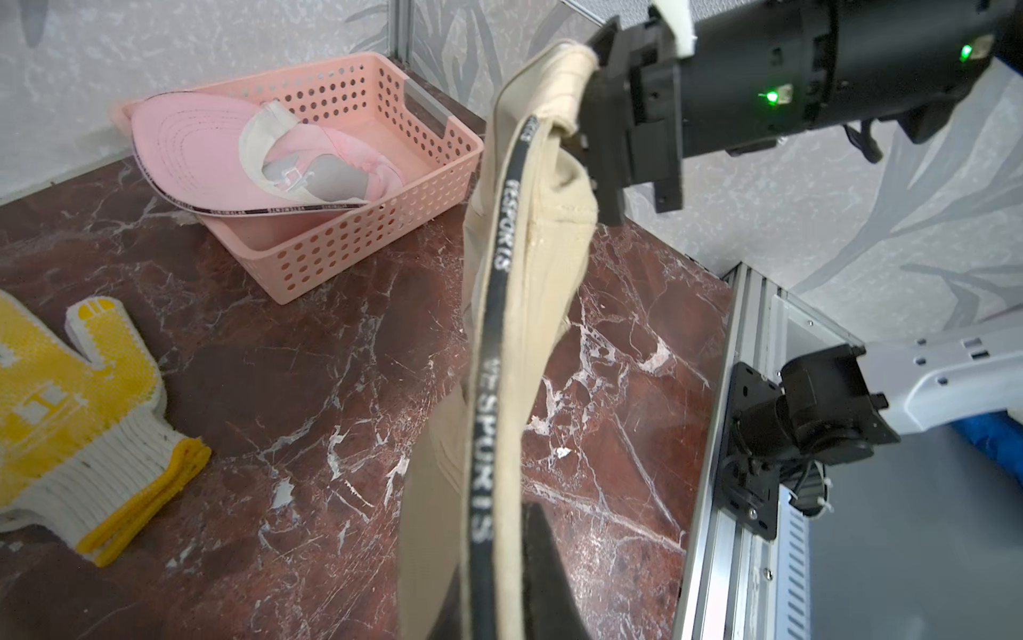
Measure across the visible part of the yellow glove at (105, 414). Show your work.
Real size ~ 19.7 cm
Edges: (105, 297), (105, 565)
Apparent size = 565 - 297 = 268 px
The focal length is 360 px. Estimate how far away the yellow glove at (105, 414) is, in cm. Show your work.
Depth = focal length * real size / apparent size = 360 * 19.7 / 268 = 26.5 cm
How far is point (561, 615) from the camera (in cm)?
6.0
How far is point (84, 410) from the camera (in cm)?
26.0
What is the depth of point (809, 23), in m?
0.143
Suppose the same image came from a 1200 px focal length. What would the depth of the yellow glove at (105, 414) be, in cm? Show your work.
Depth = focal length * real size / apparent size = 1200 * 19.7 / 268 = 88.2 cm
